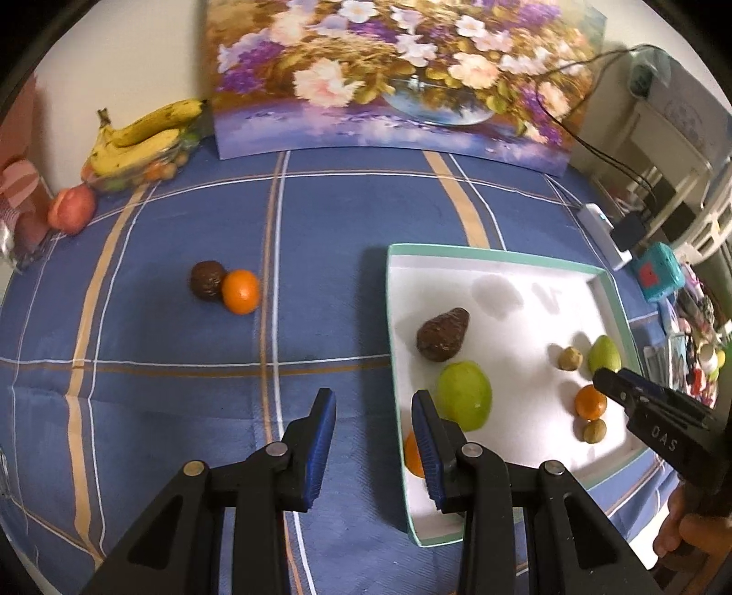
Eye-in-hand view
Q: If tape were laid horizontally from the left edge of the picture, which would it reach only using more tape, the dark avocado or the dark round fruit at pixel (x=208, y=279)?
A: The dark avocado
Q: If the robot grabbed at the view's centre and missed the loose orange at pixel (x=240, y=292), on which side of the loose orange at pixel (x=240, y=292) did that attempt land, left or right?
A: Right
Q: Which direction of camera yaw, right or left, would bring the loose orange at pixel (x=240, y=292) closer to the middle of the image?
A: Left
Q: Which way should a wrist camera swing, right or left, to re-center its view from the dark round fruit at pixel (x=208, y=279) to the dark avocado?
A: Right
